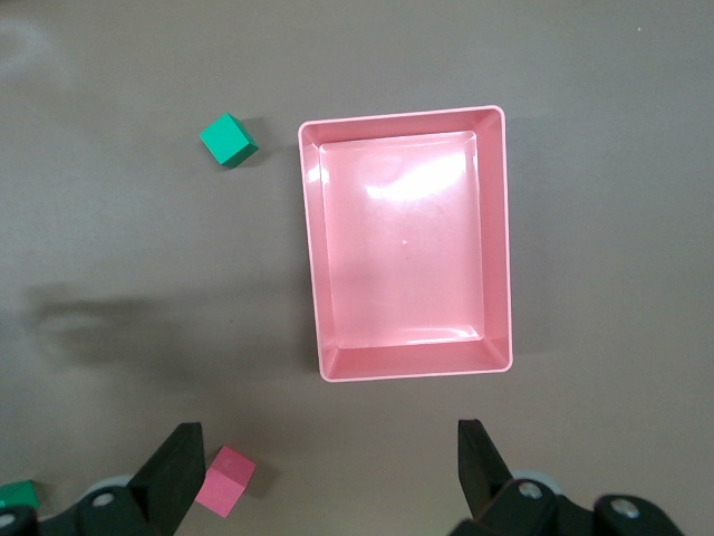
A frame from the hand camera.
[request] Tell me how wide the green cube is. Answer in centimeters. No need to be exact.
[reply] 6 centimeters.
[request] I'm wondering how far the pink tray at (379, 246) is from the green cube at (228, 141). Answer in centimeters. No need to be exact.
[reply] 25 centimeters.
